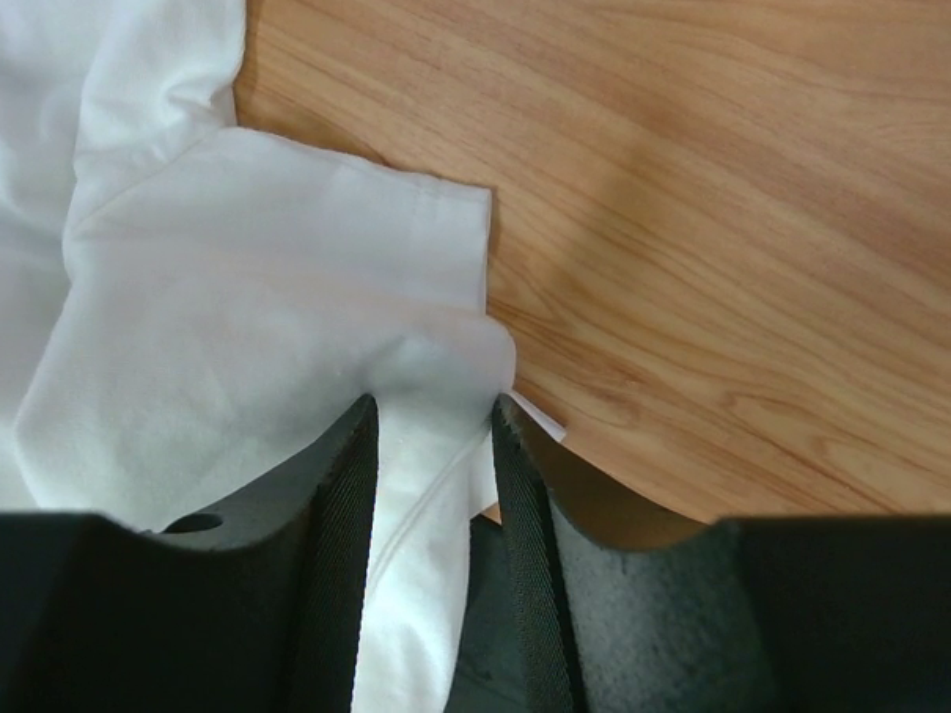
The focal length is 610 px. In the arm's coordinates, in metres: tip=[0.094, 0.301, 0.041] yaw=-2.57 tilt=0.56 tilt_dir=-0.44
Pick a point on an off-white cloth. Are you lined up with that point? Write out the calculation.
Off-white cloth: pixel (181, 288)
Going straight down, the gripper lands at: (444, 405)
Offset right in the image ~ -0.058 m
Offset up in the image ~ 0.032 m
Image right, in the arm's axes = (cos(yaw), sin(yaw)) = (cos(-2.57), sin(-2.57)) = (-0.841, -0.541)
Image up, in the arm's axes = (-sin(yaw), cos(yaw)) = (0.541, -0.841)
Move = offset right * image right + offset up * image up = -0.058 * (-0.841, -0.541) + 0.032 * (0.541, -0.841) = (0.066, 0.004) m
Target = tip + move = (0.094, 0.301) + (0.066, 0.004) = (0.160, 0.305) m
Distance to move = sqrt(0.066**2 + 0.004**2) = 0.066 m
Lined up (within 0.02 m)? 0.066 >= 0.02, so no
